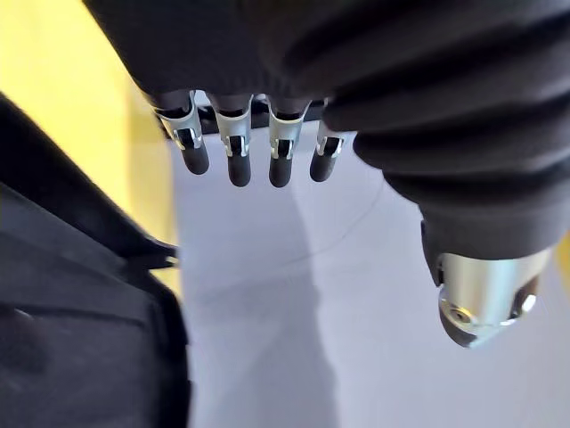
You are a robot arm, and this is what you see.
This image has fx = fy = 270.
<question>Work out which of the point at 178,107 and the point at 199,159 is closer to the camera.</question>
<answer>The point at 178,107</answer>
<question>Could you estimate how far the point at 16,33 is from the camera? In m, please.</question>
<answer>0.132 meters</answer>
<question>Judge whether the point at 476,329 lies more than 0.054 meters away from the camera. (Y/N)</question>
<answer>Y</answer>
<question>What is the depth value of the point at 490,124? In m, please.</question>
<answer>0.043 meters</answer>
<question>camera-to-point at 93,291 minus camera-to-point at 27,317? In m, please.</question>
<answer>0.036 meters</answer>
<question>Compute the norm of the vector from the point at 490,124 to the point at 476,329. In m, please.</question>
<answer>0.093 meters</answer>
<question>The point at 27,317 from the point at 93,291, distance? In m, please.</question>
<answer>0.036 meters</answer>
